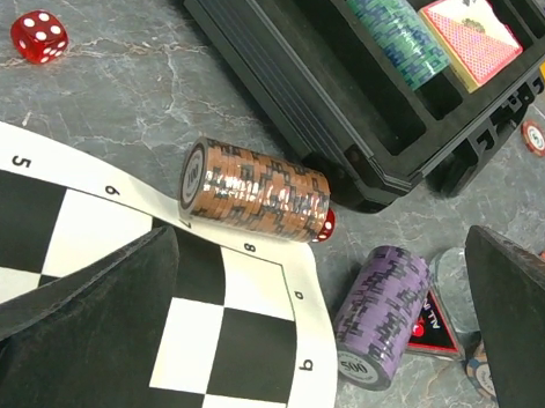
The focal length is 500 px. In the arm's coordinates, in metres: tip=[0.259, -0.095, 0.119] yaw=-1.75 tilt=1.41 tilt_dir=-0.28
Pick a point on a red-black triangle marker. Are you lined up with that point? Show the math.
Red-black triangle marker: pixel (433, 341)
Spot straight below the gripper: (200, 305)
Error right in the image ≈ 0.155 m
Error up in the image ≈ 0.003 m
Image right, in the arm's axes = (cos(yaw), sin(yaw)) = (cos(-1.75), sin(-1.75)) = (-0.178, -0.984)
Image up, in the arm's axes = (-sin(yaw), cos(yaw)) = (0.984, -0.178)
Move = error right * image right + error up * image up = 0.155 * (-0.178, -0.984) + 0.003 * (0.984, -0.178) = (-0.025, -0.153) m
New position = tip + move = (0.259, -0.095) + (-0.025, -0.153) = (0.234, -0.248) m
Length of the move = sqrt((-0.025)^2 + (-0.153)^2) = 0.155 m
Lined up (within 0.02 m)? 0.155 >= 0.02, so no
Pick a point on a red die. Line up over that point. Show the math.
Red die: pixel (38, 32)
Spot straight below the gripper: (200, 305)
Error right in the image ≈ -0.092 m
Error up in the image ≈ 0.109 m
Image right, in the arm's axes = (cos(yaw), sin(yaw)) = (cos(-1.75), sin(-1.75)) = (-0.178, -0.984)
Image up, in the arm's axes = (-sin(yaw), cos(yaw)) = (0.984, -0.178)
Move = error right * image right + error up * image up = -0.092 * (-0.178, -0.984) + 0.109 * (0.984, -0.178) = (0.124, 0.071) m
New position = tip + move = (0.259, -0.095) + (0.124, 0.071) = (0.383, -0.024) m
Length of the move = sqrt(0.124^2 + 0.071^2) = 0.143 m
Lined up before moving (within 0.02 m)? 0.143 >= 0.02, so no
